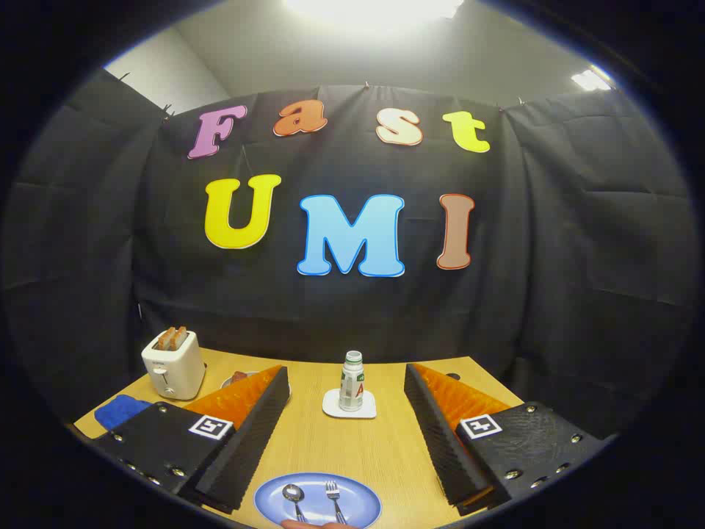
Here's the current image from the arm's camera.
Q: What's the distance to the spot at (175, 268) from the camera position?
1) 0.924 m
2) 1.583 m
3) 2.713 m
A: 1) 0.924 m
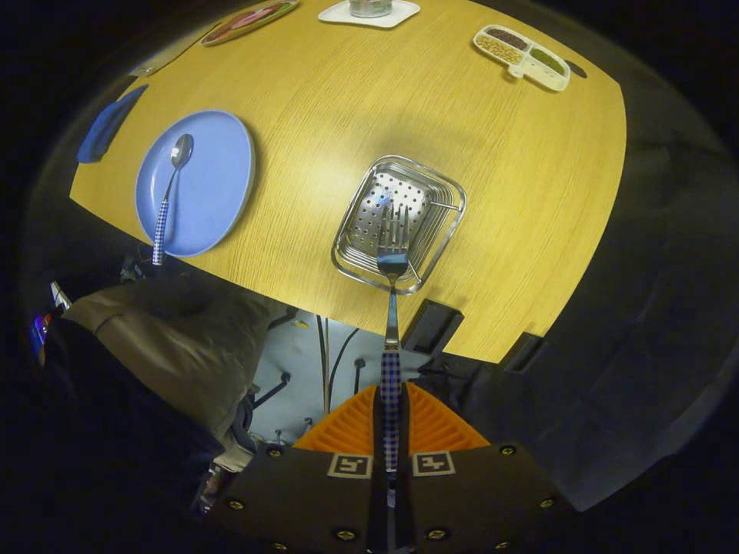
Q: What's the distance to the spot at (419, 218) from the camera position?
1) 0.060 m
2) 0.567 m
3) 0.268 m
4) 0.126 m
A: 3) 0.268 m
